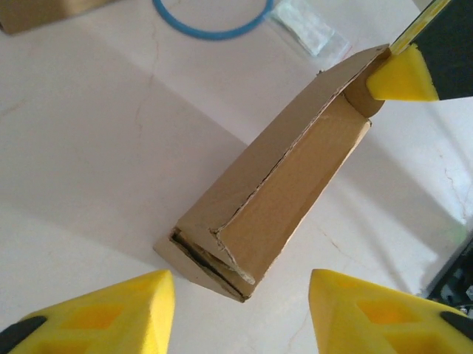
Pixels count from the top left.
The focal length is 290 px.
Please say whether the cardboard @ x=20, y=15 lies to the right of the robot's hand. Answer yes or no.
no

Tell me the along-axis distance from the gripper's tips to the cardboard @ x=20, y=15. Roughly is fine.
It's 10 in.

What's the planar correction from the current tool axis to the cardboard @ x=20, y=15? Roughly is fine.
The gripper should go 8 in to the left and 4 in up.

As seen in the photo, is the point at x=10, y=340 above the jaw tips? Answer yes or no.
No.

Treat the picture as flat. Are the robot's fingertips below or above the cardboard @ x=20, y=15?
The robot's fingertips appear below the cardboard @ x=20, y=15 in the picture.

